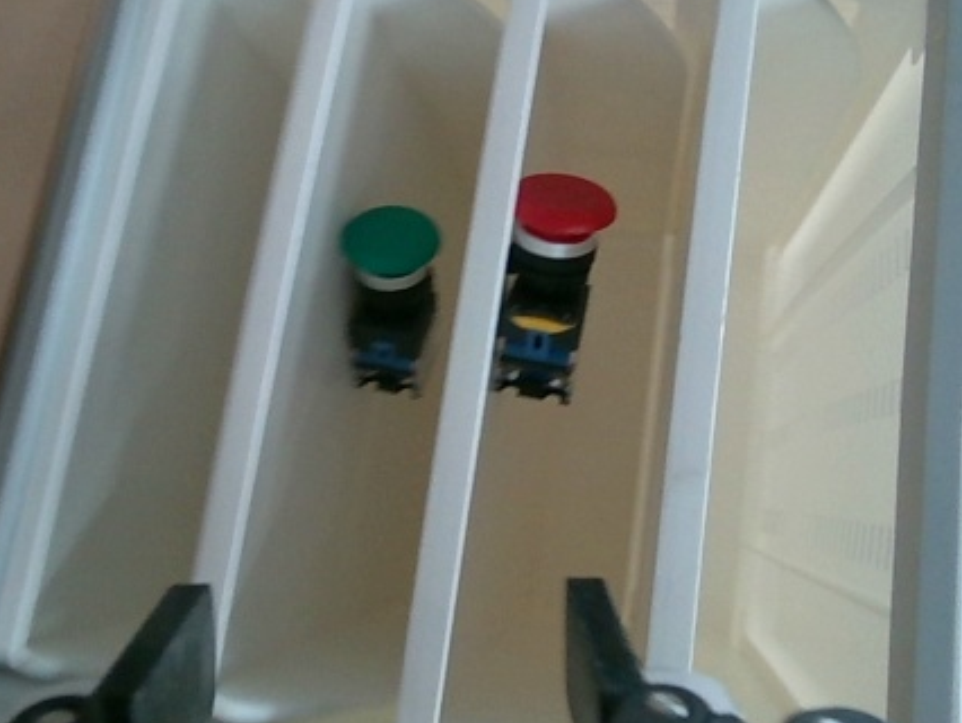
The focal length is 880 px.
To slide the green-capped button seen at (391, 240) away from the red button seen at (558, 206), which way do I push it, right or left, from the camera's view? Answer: left
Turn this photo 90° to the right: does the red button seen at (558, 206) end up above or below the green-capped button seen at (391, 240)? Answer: below
